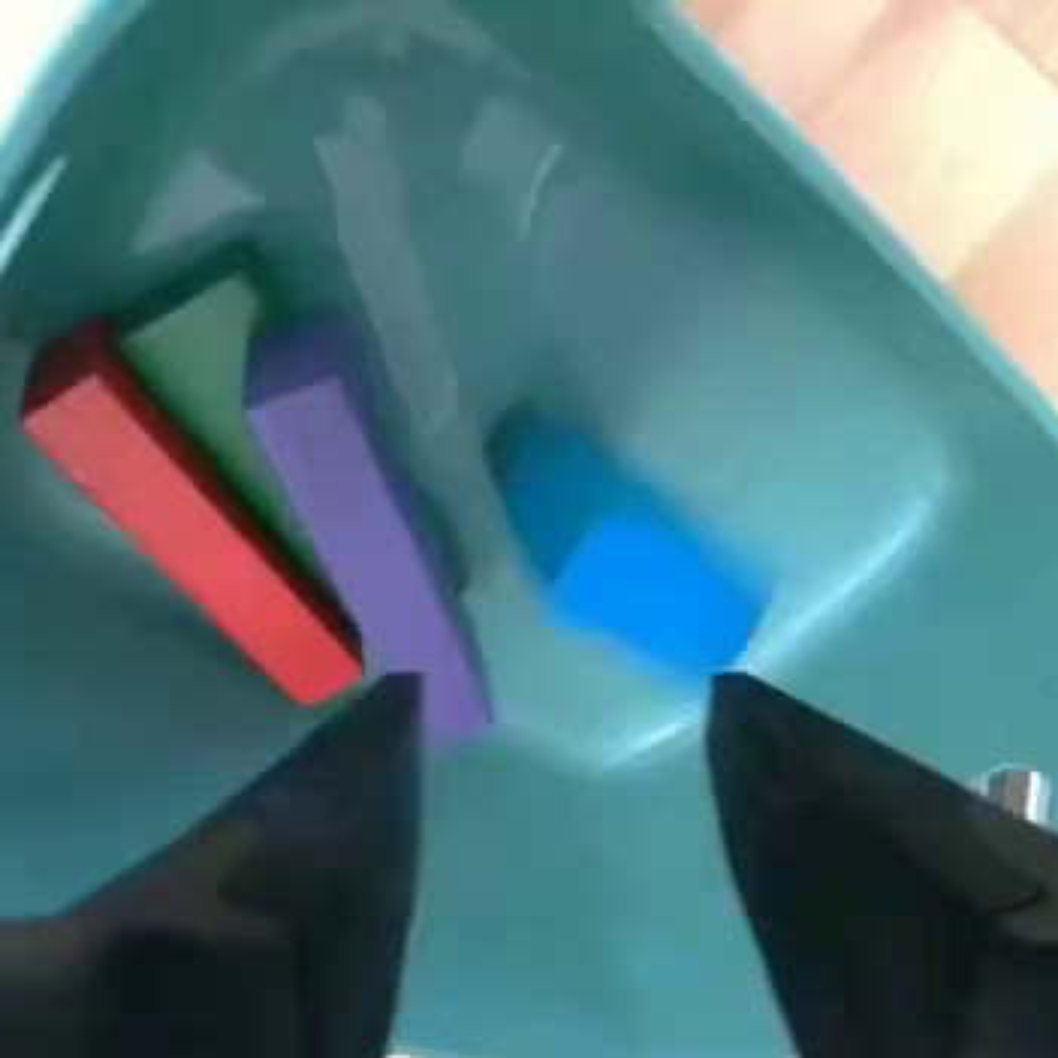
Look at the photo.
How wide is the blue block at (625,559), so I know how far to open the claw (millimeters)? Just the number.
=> 31
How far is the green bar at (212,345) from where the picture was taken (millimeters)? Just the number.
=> 155
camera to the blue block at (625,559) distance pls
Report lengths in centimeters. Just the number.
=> 19.1
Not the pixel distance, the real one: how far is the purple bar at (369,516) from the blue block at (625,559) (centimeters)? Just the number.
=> 5.9
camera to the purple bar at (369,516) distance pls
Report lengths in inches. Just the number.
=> 6.1
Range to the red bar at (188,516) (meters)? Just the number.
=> 0.159
